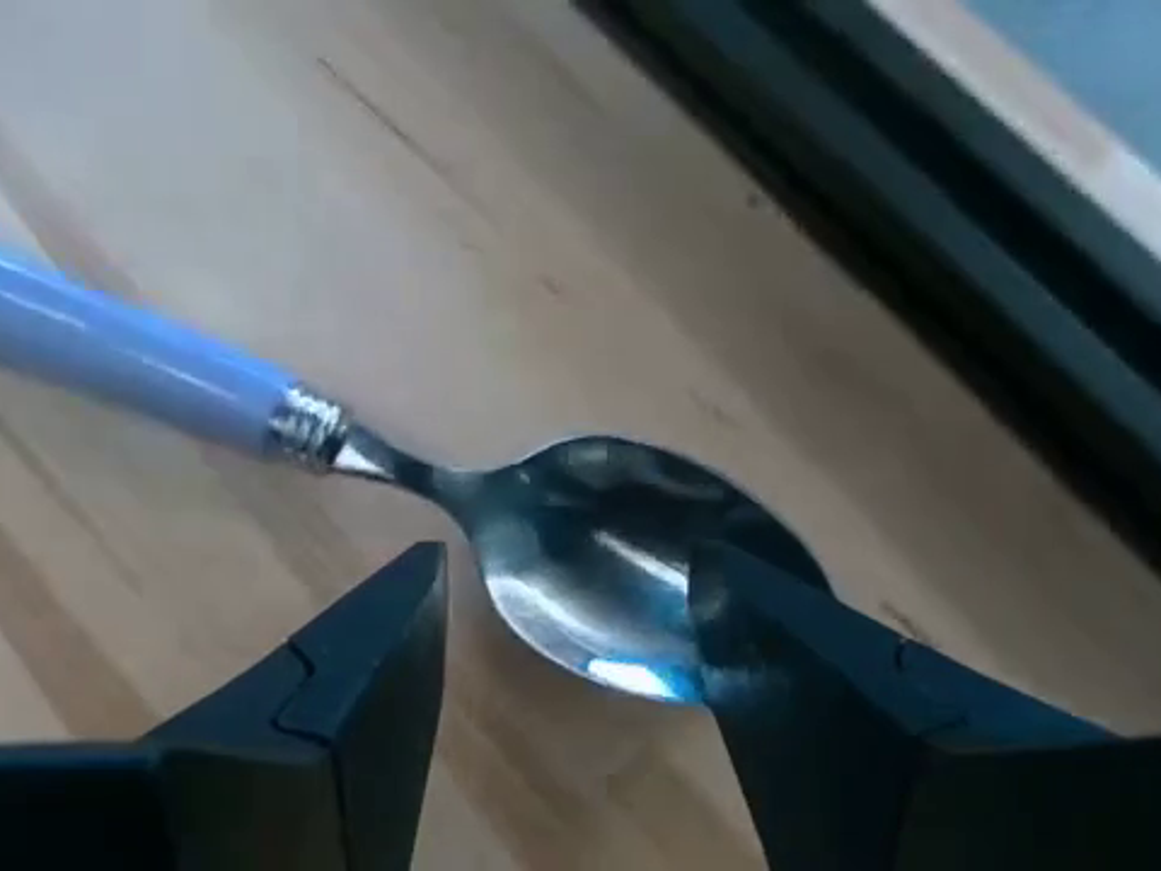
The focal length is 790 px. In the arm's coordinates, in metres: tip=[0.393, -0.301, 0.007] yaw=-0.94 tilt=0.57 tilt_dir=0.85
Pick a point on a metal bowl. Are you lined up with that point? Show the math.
Metal bowl: at (601, 562)
Spot straight below the gripper: (581, 572)
Error right in the picture ≈ 0.003 m
Error up in the picture ≈ 0.002 m
Picture right, in the arm's axes = (cos(yaw), sin(yaw)) = (cos(-0.94), sin(-0.94)) = (0.590, -0.808)
Picture up, in the arm's axes = (-sin(yaw), cos(yaw)) = (0.808, 0.590)
Move = error right × picture right + error up × picture up = 0.003 × (0.590, -0.808) + 0.002 × (0.808, 0.590) = (0.003, -0.001) m
New position = tip + move = (0.393, -0.301) + (0.003, -0.001) = (0.396, -0.302) m
Length of the move = √(0.003² + (-0.001)²) = 0.003 m
Lined up (within 0.02 m)? 0.003 < 0.02, so yes
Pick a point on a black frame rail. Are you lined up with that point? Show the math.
Black frame rail: at (975, 267)
Spot straight below the gripper: (581, 572)
Error right in the picture ≈ 0.053 m
Error up in the picture ≈ 0.038 m
Picture right, in the arm's axes = (cos(yaw), sin(yaw)) = (cos(-0.94), sin(-0.94)) = (0.590, -0.808)
Picture up, in the arm's axes = (-sin(yaw), cos(yaw)) = (0.808, 0.590)
Move = error right × picture right + error up × picture up = 0.053 × (0.590, -0.808) + 0.038 × (0.808, 0.590) = (0.062, -0.020) m
New position = tip + move = (0.393, -0.301) + (0.062, -0.020) = (0.455, -0.321) m
Length of the move = √(0.062² + (-0.020)²) = 0.065 m
Lined up (within 0.02 m)? 0.065 ≥ 0.02, so no
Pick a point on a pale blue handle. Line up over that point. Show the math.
Pale blue handle: at (56, 327)
Spot straight below the gripper: (581, 572)
Error right in the picture ≈ -0.079 m
Error up in the picture ≈ 0.037 m
Picture right, in the arm's axes = (cos(yaw), sin(yaw)) = (cos(-0.94), sin(-0.94)) = (0.590, -0.808)
Picture up, in the arm's axes = (-sin(yaw), cos(yaw)) = (0.808, 0.590)
Move = error right × picture right + error up × picture up = -0.079 × (0.590, -0.808) + 0.037 × (0.808, 0.590) = (-0.017, 0.086) m
New position = tip + move = (0.393, -0.301) + (-0.017, 0.086) = (0.376, -0.215) m
Length of the move = √((-0.017)² + 0.086²) = 0.088 m
Lined up before moving (within 0.02 m)? 0.088 ≥ 0.02, so no
